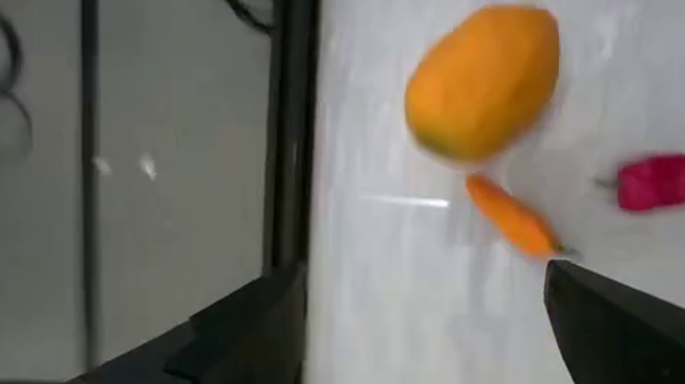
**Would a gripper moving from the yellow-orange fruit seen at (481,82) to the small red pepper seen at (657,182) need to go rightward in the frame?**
yes

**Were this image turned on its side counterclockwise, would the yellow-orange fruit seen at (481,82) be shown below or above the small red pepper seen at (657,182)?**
below

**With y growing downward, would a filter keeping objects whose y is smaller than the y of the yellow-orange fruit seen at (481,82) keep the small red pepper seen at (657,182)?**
no

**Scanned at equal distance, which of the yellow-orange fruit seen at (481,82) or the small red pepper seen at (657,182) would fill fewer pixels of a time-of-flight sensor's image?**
the small red pepper

